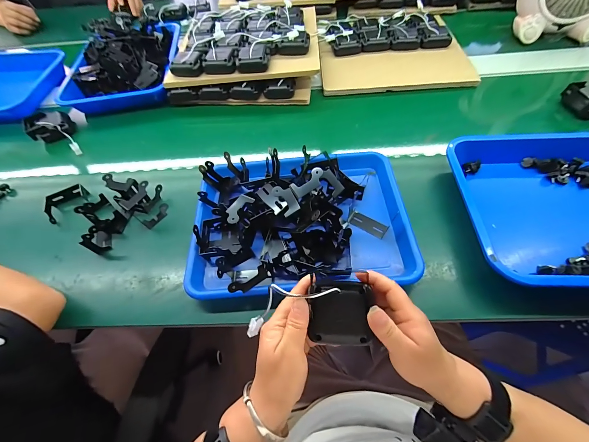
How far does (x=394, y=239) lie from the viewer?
41.1cm

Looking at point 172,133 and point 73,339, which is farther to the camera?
point 73,339

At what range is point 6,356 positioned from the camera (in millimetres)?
302

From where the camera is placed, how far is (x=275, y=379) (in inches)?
9.95

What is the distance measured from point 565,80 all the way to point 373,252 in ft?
2.937

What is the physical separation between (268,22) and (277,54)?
0.385ft

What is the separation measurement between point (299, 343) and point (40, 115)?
31.15 inches

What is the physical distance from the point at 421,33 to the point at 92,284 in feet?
2.975

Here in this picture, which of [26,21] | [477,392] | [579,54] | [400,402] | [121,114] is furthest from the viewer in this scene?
[26,21]

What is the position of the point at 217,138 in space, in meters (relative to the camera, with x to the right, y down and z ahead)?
(-0.170, -0.183, 0.594)

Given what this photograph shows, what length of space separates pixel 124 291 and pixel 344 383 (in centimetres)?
40.6

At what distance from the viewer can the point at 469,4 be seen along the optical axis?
81.8 cm

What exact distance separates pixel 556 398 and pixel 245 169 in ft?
4.307

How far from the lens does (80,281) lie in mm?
406

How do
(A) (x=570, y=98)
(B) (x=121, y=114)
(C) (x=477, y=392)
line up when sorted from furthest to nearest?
(B) (x=121, y=114) > (A) (x=570, y=98) > (C) (x=477, y=392)

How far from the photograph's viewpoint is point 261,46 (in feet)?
1.941

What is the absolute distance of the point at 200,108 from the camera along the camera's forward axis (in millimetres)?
653

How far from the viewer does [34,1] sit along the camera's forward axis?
1.062 meters

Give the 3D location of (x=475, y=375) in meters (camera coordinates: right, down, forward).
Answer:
(0.186, 0.159, 0.275)

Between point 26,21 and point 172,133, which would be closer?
point 172,133

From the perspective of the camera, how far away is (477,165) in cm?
46.6

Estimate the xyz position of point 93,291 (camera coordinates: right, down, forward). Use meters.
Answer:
(-0.296, 0.104, 0.394)

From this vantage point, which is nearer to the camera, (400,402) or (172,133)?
(400,402)
